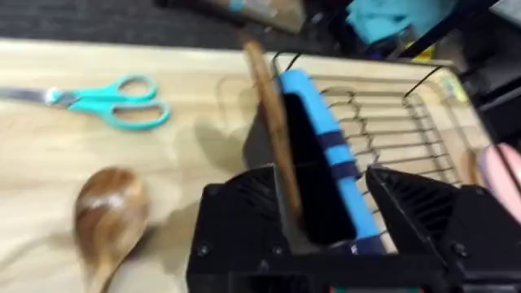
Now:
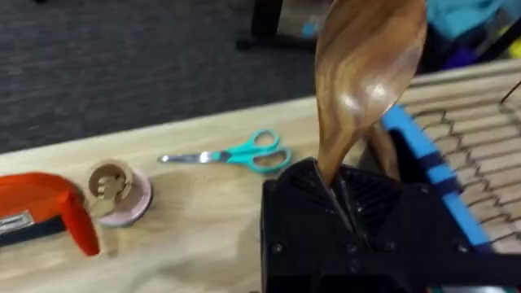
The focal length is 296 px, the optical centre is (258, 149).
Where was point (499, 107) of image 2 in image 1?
[402, 101]
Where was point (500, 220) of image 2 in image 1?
hidden
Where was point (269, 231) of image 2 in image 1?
on the gripper
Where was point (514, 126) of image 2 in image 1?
[413, 121]
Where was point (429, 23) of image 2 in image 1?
[350, 25]
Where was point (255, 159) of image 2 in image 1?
[115, 110]
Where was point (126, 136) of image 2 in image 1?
out of view
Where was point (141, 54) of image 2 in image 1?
out of view
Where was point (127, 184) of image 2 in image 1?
out of view
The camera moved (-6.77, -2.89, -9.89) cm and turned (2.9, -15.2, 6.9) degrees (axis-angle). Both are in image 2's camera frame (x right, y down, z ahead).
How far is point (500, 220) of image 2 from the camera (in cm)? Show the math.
Match in image 1: hidden, so can't triangulate
Depth by eye ≈ 48.5 cm
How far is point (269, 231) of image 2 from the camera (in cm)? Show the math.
Match in image 1: it moves with the camera, so can't triangulate
Depth by eye ≈ 13.2 cm
